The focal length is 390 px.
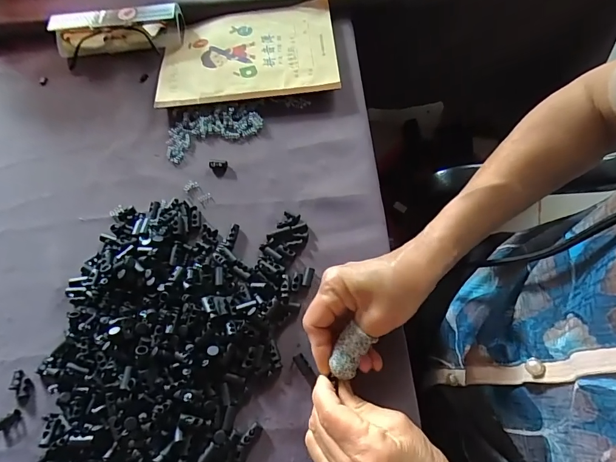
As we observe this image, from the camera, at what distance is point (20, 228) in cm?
41.0

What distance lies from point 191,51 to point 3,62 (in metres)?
0.247

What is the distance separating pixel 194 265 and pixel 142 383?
108 millimetres

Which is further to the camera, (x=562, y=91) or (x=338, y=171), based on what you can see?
(x=338, y=171)

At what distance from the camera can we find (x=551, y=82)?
0.667 meters

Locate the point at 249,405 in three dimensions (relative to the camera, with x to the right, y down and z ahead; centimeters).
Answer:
(-4.8, 14.5, 32.2)

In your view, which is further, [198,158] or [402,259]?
[198,158]

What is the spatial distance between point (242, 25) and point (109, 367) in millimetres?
414

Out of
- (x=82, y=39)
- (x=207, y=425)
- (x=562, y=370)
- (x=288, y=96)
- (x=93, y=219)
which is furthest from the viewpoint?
(x=82, y=39)

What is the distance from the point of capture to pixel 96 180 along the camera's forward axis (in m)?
0.426

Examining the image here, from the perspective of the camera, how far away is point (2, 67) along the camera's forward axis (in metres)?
0.507

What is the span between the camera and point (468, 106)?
2.387 feet

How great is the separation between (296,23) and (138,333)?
39.7 centimetres

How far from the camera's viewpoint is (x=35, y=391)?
13.29 inches

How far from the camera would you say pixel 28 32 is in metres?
0.519

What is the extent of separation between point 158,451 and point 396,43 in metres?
0.582

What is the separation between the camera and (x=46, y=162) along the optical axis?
442 millimetres

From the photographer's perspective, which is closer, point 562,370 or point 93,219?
point 562,370

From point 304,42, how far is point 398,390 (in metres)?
0.402

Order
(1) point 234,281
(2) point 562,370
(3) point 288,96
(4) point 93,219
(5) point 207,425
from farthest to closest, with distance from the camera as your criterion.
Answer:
(3) point 288,96, (4) point 93,219, (1) point 234,281, (5) point 207,425, (2) point 562,370

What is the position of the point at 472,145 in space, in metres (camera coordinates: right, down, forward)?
(0.343, -0.178, 0.808)

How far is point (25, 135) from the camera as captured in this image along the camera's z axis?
45.7cm

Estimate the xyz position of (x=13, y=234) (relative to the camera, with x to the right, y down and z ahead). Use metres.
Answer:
(-0.298, 0.004, 0.407)
